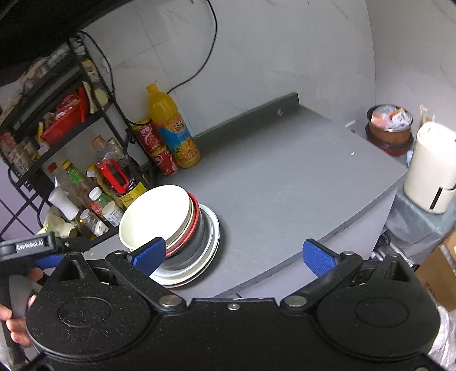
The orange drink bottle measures 81 mm across.
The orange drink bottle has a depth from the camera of 566 mm.
